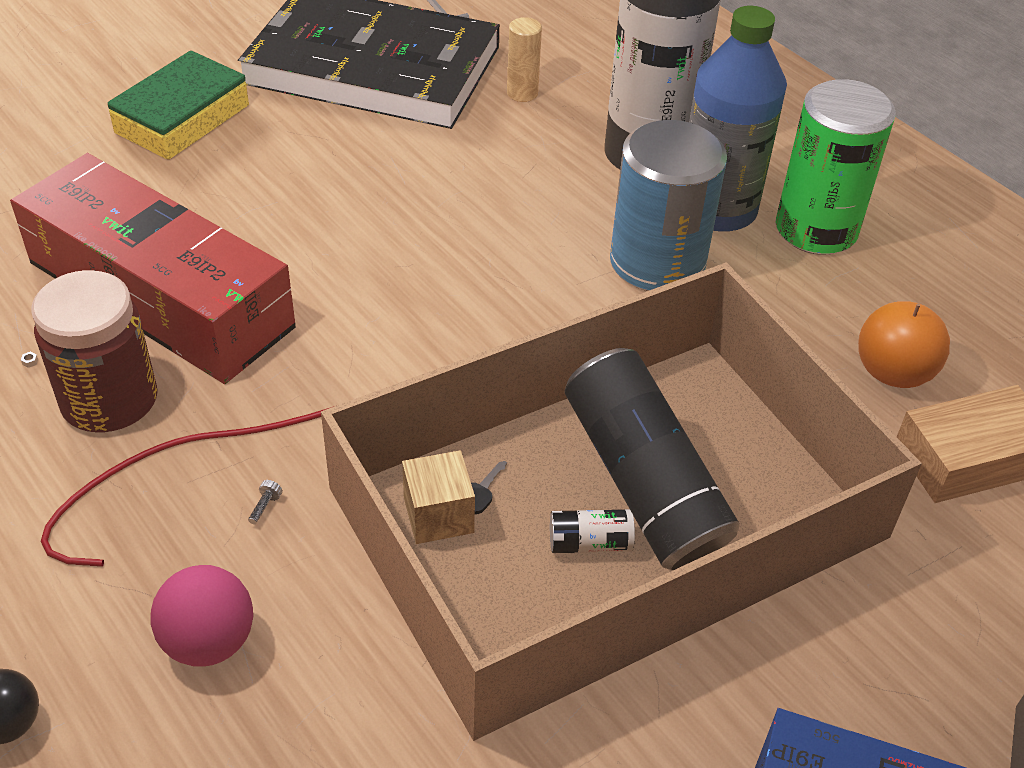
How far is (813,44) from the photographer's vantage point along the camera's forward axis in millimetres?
2408

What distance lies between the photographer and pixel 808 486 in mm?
833

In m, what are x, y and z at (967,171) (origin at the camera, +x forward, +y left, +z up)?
(1.075, -0.385, 0.180)

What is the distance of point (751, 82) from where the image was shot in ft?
3.013

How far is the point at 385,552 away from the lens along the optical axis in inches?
29.16

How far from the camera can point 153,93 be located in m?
1.057

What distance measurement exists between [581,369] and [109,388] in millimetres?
302

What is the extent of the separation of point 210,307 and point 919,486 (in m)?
0.484

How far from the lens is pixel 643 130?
0.913m

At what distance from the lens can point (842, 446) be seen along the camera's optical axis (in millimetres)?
814

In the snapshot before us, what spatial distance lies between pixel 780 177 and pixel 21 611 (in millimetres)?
673

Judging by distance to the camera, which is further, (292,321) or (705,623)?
(292,321)

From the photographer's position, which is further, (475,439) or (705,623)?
(475,439)

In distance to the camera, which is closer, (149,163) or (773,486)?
(773,486)

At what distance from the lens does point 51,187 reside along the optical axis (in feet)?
3.025

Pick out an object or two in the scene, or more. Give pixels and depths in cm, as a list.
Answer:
- can (834, 165): 92.9 cm
- bottle (742, 111): 92.7 cm

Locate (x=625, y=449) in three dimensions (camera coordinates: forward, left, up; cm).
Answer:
(76.5, -6.8, -3.9)

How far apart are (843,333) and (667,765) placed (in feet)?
1.237
